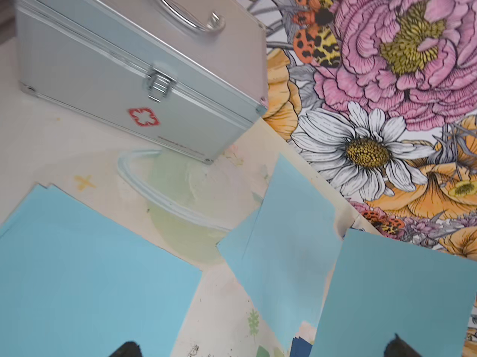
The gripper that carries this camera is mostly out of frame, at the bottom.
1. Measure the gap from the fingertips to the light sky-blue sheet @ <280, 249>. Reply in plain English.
The distance separating the light sky-blue sheet @ <280, 249> from the fingertips is 0.400 m.
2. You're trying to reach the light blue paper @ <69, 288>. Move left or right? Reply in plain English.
The light blue paper @ <69, 288> lies to the gripper's left.
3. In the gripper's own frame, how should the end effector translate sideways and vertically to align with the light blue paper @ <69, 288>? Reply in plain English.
Aligning the claw with the light blue paper @ <69, 288> in gripper coordinates takes 0.212 m left and 0.103 m down.
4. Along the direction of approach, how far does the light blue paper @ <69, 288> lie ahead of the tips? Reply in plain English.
For the fingertips to be even with the light blue paper @ <69, 288>, the arm must advance 0.147 m.
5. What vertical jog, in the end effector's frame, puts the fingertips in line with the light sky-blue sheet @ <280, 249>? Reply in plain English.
The TCP, moving up or down in the gripper's frame to center on the light sky-blue sheet @ <280, 249>, needs to go 0.194 m down.
